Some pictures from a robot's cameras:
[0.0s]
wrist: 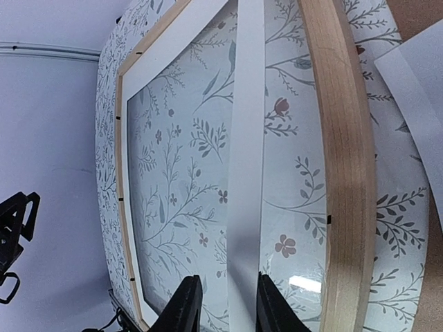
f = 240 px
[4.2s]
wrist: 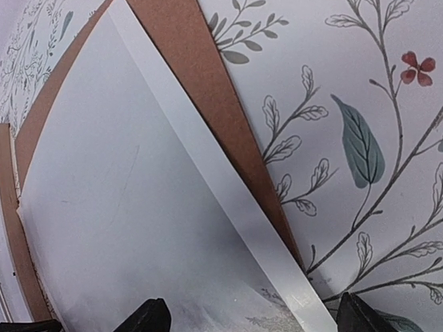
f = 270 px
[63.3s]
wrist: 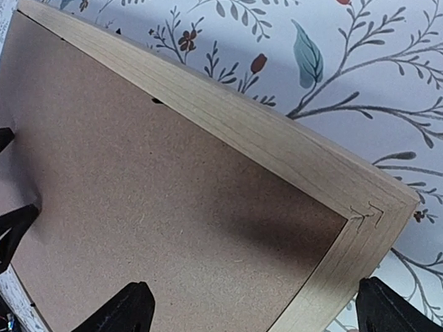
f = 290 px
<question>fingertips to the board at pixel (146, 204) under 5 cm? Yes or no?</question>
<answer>no</answer>
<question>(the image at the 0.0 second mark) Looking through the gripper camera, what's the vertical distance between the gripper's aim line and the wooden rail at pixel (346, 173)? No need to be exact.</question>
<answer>up 4 cm</answer>
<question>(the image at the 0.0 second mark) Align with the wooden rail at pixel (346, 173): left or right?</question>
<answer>right</answer>
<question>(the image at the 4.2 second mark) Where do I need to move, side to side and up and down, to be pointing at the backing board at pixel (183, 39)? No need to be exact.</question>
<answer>left 3 cm and up 10 cm</answer>
